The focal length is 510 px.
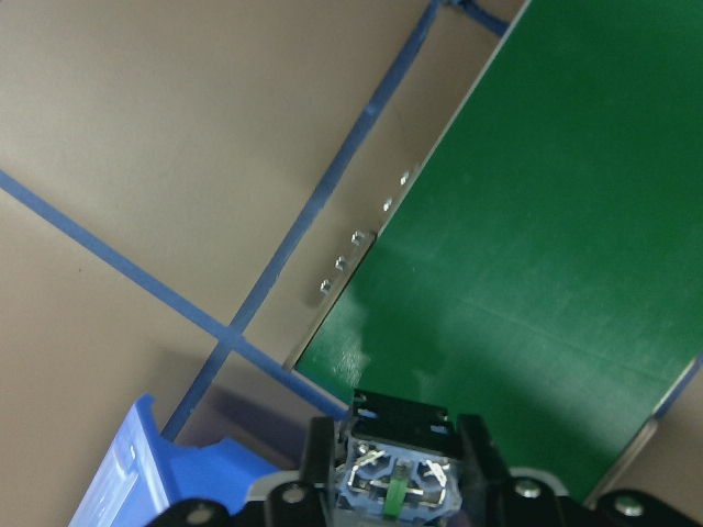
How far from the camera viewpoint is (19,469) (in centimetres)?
33.9

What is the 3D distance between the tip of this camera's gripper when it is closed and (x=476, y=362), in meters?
0.09

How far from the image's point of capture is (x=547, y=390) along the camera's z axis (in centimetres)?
23.2

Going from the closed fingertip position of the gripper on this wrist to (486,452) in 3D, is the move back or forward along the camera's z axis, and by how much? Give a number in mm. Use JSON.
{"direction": "back", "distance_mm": 29}

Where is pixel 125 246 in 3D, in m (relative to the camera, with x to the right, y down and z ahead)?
(-0.143, -0.010, 0.314)

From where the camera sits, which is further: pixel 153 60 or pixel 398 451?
pixel 153 60

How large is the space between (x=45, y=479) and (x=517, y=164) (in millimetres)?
355

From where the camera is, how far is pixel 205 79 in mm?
298

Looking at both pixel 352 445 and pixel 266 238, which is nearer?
pixel 352 445

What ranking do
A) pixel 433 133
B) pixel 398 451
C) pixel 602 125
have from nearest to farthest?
1. pixel 398 451
2. pixel 602 125
3. pixel 433 133

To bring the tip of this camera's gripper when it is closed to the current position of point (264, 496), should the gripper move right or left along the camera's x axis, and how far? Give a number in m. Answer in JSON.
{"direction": "left", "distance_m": 0.033}

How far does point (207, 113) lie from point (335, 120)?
0.252 ft

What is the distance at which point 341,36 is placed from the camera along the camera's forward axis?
0.945 feet

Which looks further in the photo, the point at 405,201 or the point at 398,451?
the point at 405,201

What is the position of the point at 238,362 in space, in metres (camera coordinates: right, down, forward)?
(-0.073, 0.062, 0.314)

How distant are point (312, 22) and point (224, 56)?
5.5 centimetres

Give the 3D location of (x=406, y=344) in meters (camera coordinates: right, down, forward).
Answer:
(0.024, 0.038, 0.238)

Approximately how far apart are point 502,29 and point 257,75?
14.0 cm

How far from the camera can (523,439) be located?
235mm

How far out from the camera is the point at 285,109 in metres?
0.29

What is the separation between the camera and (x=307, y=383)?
12.22 inches

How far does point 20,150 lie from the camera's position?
1.030 feet

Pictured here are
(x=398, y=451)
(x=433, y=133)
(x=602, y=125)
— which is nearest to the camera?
(x=398, y=451)

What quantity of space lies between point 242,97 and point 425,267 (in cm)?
15.3

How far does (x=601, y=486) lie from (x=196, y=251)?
25.0 cm

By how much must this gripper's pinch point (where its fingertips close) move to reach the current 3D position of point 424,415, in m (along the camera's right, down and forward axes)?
(0.011, -0.008, 0.007)

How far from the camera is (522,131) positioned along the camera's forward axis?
222 mm
